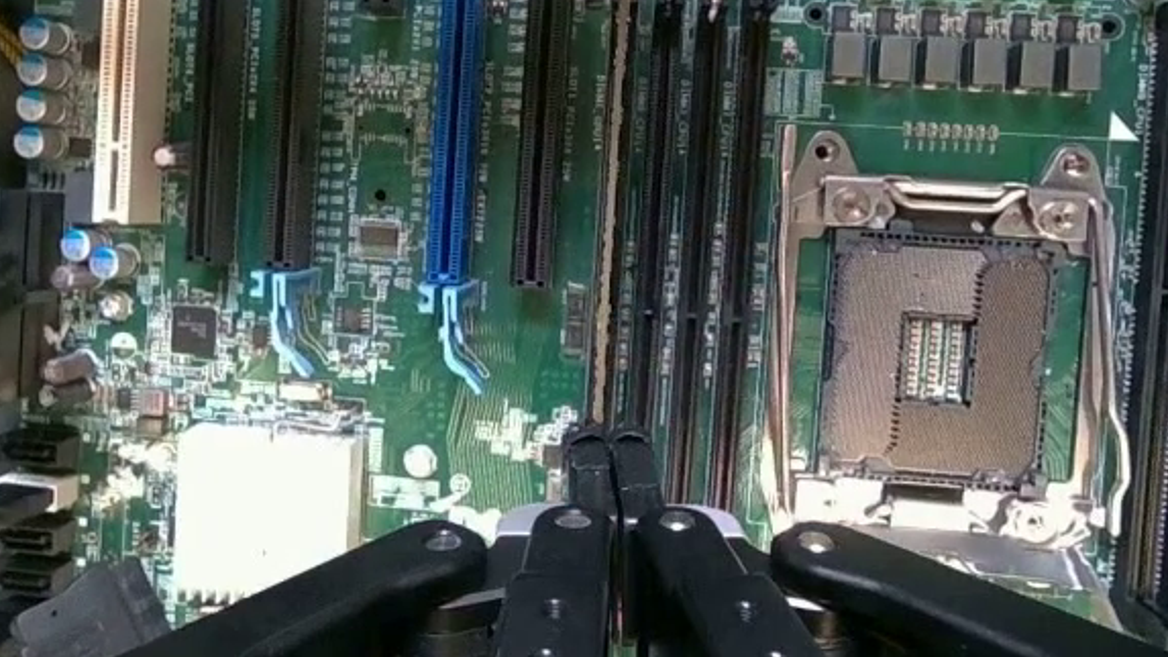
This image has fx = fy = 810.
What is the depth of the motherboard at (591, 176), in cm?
19.9
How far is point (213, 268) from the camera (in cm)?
20.5
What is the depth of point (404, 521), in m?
0.20
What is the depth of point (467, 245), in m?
0.20
